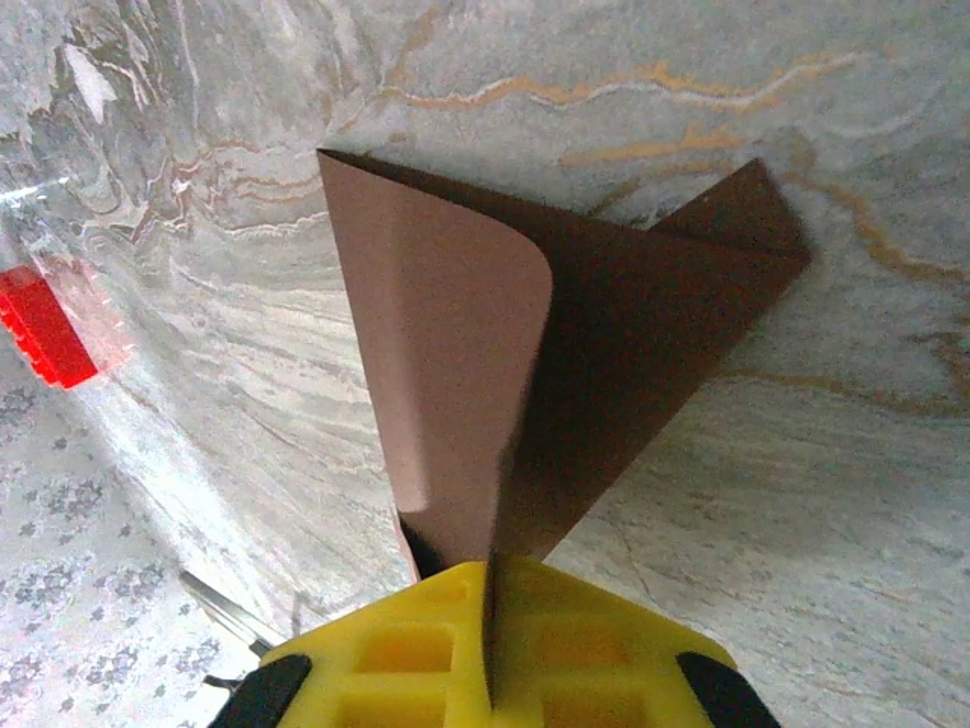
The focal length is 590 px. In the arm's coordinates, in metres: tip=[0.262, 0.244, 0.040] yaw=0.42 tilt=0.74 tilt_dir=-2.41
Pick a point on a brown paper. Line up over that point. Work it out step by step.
Brown paper: pixel (534, 337)
Going straight down, the gripper lands at: (571, 505)
Error right in the image ≈ -0.009 m
Error up in the image ≈ 0.031 m
Image right, in the arm's axes = (cos(yaw), sin(yaw)) = (cos(0.42), sin(0.42)) = (0.913, 0.408)
Image up, in the arm's axes = (-sin(yaw), cos(yaw)) = (-0.408, 0.913)
Move = error right · image right + error up · image up = -0.009 · (0.913, 0.408) + 0.031 · (-0.408, 0.913) = (-0.021, 0.025) m
Goal = tip + move = (0.262, 0.244) + (-0.021, 0.025) = (0.241, 0.269) m
Length of the move = √((-0.021)² + 0.025²) = 0.033 m
Lined up before moving (within 0.02 m)? 0.033 ≥ 0.02, so no
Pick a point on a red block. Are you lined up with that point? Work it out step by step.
Red block: pixel (32, 311)
Going straight down, the gripper lands at: (571, 505)
Error right in the image ≈ -0.324 m
Error up in the image ≈ -0.078 m, after correcting for the viewing angle (in raw pixels, the point is above the landing spot)
Image right, in the arm's axes = (cos(yaw), sin(yaw)) = (cos(0.42), sin(0.42)) = (0.913, 0.408)
Image up, in the arm's axes = (-sin(yaw), cos(yaw)) = (-0.408, 0.913)
Move = error right · image right + error up · image up = -0.324 · (0.913, 0.408) + (-0.078) · (-0.408, 0.913) = (-0.264, -0.203) m
Goal = tip + move = (0.262, 0.244) + (-0.264, -0.203) = (-0.002, 0.041) m
Length of the move = √((-0.264)² + (-0.203)²) = 0.333 m
Lined up (within 0.02 m)? 0.333 ≥ 0.02, so no
